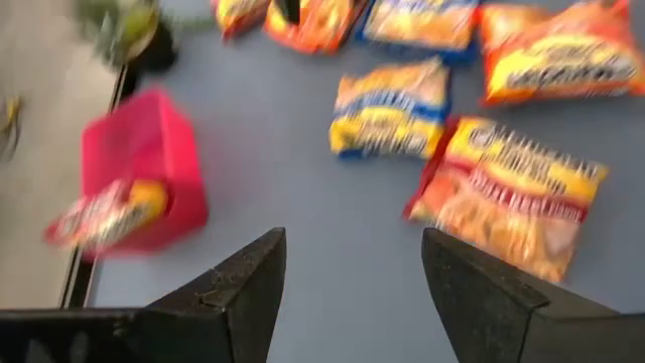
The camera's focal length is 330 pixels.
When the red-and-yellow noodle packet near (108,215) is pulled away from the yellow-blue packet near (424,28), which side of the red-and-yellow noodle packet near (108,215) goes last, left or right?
Right.
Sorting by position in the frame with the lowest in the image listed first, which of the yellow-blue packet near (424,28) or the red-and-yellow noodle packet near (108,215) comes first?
The red-and-yellow noodle packet.
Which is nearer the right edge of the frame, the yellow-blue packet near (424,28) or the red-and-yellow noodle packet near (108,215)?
The yellow-blue packet.
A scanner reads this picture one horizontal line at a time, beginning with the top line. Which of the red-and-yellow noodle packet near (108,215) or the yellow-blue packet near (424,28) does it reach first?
The yellow-blue packet.
